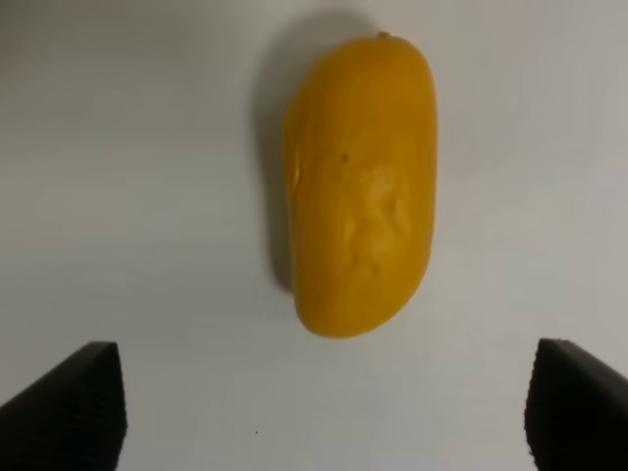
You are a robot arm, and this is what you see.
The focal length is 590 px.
Tell me the distance from the viewpoint to the point at x=45, y=25. Measure in centimeters. Use a full sentence.
The distance between the lens and the point at x=45, y=25 is 23.2 cm.
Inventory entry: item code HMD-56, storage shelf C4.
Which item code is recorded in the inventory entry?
The recorded item code is HMD-56.
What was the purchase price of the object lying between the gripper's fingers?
The photo cannot show that.
Depth of the mango at x=362, y=183 from the viewer (centimeters)? Use a full sentence.
In this image, the depth of the mango at x=362, y=183 is roughly 21.4 cm.
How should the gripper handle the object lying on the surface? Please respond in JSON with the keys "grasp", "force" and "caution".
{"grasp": "close the fingers on the two long sides, near the middle", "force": "gentle", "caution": "the rounded, smooth surface may slip or bruise"}
I'd like the distance from the camera to the point at x=281, y=321. Measure in centimeters. Use a full sentence.
Seen from the camera, the point at x=281, y=321 lies at a depth of 27.7 cm.
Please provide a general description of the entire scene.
A smooth, elongated, yellow-orange object resembling a mango lies on a plain, pale surface and casts a soft shadow to its left. Two dark gripper fingers are visible at the lower left and lower right edges of the view.
